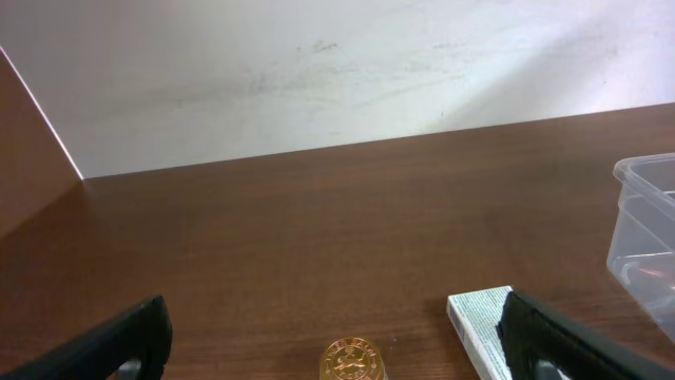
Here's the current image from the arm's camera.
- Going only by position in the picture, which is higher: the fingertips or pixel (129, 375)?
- The fingertips.
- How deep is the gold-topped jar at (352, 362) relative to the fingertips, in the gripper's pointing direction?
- About 6.8 cm.
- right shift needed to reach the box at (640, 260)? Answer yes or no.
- Yes.
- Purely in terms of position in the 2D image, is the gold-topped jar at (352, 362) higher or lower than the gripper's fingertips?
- Lower.
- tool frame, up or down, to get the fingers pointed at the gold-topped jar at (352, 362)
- Down.
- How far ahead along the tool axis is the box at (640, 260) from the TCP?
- About 13.7 cm.
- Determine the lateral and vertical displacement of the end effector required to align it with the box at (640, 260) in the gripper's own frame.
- Right 22.8 cm, then down 8.7 cm.
